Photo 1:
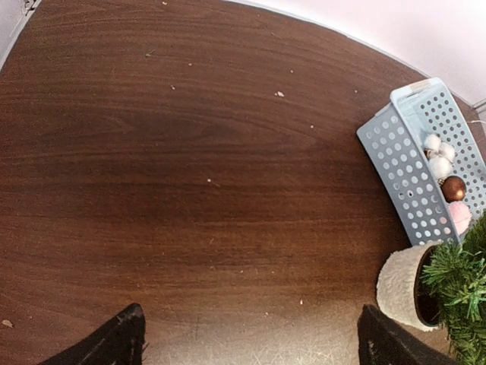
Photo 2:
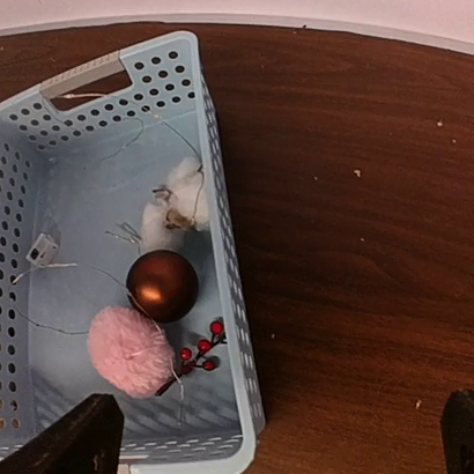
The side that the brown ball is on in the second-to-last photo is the right.
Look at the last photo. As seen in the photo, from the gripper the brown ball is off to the left.
